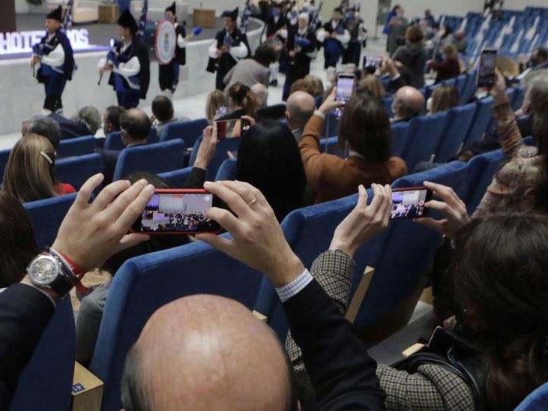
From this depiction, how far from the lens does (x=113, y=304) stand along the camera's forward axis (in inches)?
60.3

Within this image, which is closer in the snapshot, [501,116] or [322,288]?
[322,288]

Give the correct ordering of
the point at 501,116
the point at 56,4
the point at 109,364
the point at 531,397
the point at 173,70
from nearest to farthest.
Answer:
the point at 531,397 → the point at 109,364 → the point at 501,116 → the point at 173,70 → the point at 56,4

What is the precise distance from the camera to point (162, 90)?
8.24 metres

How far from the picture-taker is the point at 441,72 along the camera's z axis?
791 cm

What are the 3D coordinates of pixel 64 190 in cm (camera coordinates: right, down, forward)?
(-94, -7, 271)

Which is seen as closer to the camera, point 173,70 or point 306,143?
point 306,143

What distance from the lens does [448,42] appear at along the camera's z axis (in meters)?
13.6

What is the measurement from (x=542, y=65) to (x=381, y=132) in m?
6.01

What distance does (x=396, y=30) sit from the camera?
1439cm

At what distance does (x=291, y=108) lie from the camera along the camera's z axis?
374cm

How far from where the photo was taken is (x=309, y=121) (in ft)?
10.1

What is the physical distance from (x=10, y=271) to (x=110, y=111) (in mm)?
3485

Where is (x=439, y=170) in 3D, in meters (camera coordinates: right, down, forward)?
(0.63, -0.13, 2.50)

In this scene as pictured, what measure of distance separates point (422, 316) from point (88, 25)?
13313 millimetres

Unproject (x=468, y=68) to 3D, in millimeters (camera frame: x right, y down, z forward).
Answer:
(2996, -2136, 10139)

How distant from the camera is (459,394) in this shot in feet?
3.52

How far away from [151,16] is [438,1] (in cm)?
1130

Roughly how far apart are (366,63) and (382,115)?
4.16 m

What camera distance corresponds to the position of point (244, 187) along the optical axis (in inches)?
34.8

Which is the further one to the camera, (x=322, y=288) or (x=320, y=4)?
(x=320, y=4)

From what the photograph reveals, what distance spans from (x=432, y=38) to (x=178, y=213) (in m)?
15.0

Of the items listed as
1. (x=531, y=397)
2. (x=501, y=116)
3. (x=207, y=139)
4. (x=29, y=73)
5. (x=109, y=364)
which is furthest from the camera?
(x=29, y=73)
